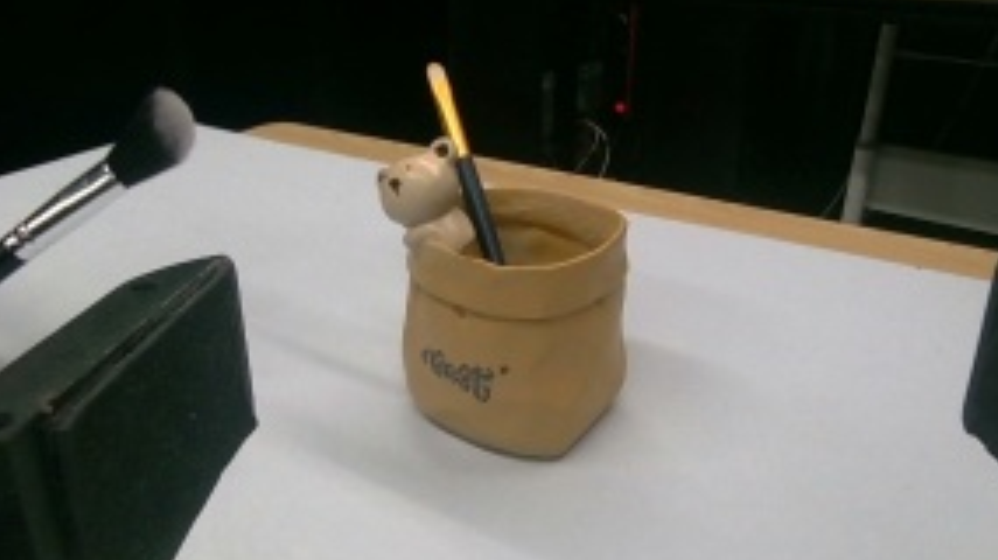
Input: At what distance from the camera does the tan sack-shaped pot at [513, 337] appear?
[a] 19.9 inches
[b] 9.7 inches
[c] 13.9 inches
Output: b
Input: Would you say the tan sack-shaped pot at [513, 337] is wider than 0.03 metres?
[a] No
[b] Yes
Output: b
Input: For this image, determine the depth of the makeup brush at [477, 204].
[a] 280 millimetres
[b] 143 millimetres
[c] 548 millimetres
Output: a
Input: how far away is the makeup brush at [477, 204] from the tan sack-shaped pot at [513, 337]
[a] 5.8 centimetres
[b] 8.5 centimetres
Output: a
